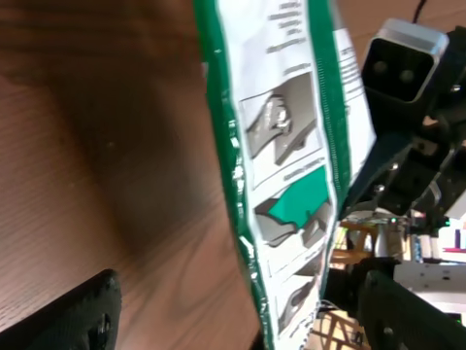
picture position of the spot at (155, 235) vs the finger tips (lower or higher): Higher
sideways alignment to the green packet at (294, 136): Right by 0.025 m
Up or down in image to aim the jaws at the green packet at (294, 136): Up
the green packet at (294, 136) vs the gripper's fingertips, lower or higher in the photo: Higher
